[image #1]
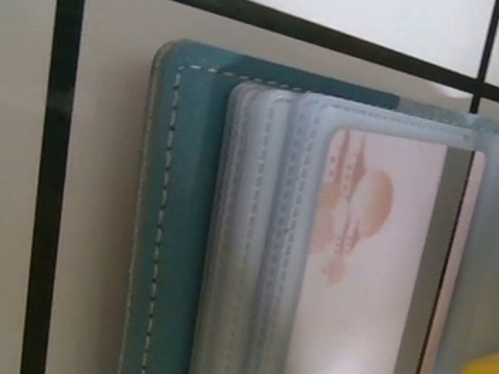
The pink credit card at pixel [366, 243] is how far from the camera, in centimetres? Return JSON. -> {"value_cm": 10.3}
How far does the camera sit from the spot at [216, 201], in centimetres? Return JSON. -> {"value_cm": 9.4}
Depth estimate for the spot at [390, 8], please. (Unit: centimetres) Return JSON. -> {"value_cm": 11.9}
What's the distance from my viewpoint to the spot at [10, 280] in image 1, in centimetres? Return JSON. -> {"value_cm": 8.9}
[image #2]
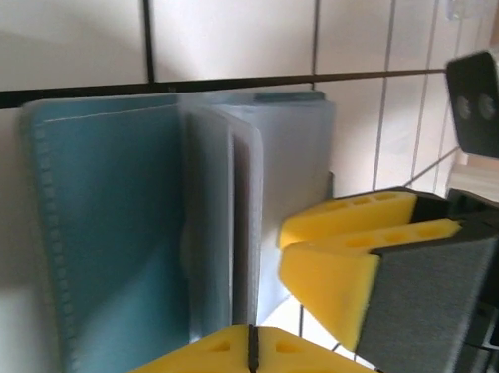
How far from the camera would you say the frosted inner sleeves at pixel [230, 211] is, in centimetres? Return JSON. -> {"value_cm": 12.0}
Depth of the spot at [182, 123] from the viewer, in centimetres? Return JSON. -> {"value_cm": 12.9}
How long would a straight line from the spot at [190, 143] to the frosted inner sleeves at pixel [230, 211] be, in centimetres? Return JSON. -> {"value_cm": 2.8}
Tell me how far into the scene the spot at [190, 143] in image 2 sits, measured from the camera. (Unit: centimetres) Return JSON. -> {"value_cm": 13.1}
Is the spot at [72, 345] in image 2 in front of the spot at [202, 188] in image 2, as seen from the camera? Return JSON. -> {"value": true}
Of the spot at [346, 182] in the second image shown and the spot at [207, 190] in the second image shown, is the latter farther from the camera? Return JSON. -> {"value": false}
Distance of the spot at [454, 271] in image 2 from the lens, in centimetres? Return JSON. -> {"value_cm": 12.0}
